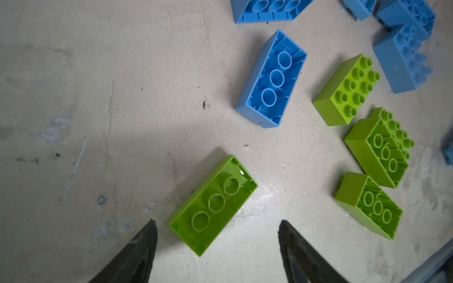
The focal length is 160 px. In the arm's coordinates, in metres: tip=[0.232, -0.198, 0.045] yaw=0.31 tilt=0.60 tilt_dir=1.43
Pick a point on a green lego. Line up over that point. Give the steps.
Green lego: at (200, 219)
Spot straight below the gripper: (207, 213)
Gap right in the picture ~ -0.006 m
Gap up in the picture ~ -0.004 m
Picture right, in the arm's axes = (cos(yaw), sin(yaw)) = (cos(0.31), sin(0.31)) = (0.952, 0.305)
Picture up, in the arm's axes = (-sin(yaw), cos(yaw)) = (-0.305, 0.952)
Move = gap right * picture right + gap up * picture up = -0.006 * (0.952, 0.305) + (-0.004) * (-0.305, 0.952) = (-0.004, -0.006) m
Target = tip + move = (0.232, -0.198) + (-0.004, -0.006) = (0.228, -0.204) m
Distance to move = sqrt((-0.004)**2 + (-0.006)**2) = 0.007 m
Lined up to begin with (within 0.02 m)? 0.007 < 0.02, so yes
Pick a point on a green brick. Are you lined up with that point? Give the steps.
Green brick: at (361, 196)
Spot straight below the gripper: (207, 213)
Gap right in the picture ~ 0.147 m
Gap up in the picture ~ 0.001 m
Picture right, in the arm's axes = (cos(yaw), sin(yaw)) = (cos(0.31), sin(0.31)) = (0.952, 0.305)
Picture up, in the arm's axes = (-sin(yaw), cos(yaw)) = (-0.305, 0.952)
Move = gap right * picture right + gap up * picture up = 0.147 * (0.952, 0.305) + 0.001 * (-0.305, 0.952) = (0.140, 0.046) m
Target = tip + move = (0.232, -0.198) + (0.140, 0.046) = (0.372, -0.152) m
Distance to move = sqrt(0.140**2 + 0.046**2) = 0.147 m
Lined up (within 0.02 m)? 0.147 >= 0.02, so no
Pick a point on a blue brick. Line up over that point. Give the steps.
Blue brick: at (272, 80)
Spot straight below the gripper: (207, 213)
Gap right in the picture ~ 0.052 m
Gap up in the picture ~ 0.096 m
Picture right, in the arm's axes = (cos(yaw), sin(yaw)) = (cos(0.31), sin(0.31)) = (0.952, 0.305)
Picture up, in the arm's axes = (-sin(yaw), cos(yaw)) = (-0.305, 0.952)
Move = gap right * picture right + gap up * picture up = 0.052 * (0.952, 0.305) + 0.096 * (-0.305, 0.952) = (0.020, 0.107) m
Target = tip + move = (0.232, -0.198) + (0.020, 0.107) = (0.252, -0.091) m
Distance to move = sqrt(0.020**2 + 0.107**2) = 0.109 m
Lined up to begin with (within 0.02 m)? 0.109 >= 0.02, so no
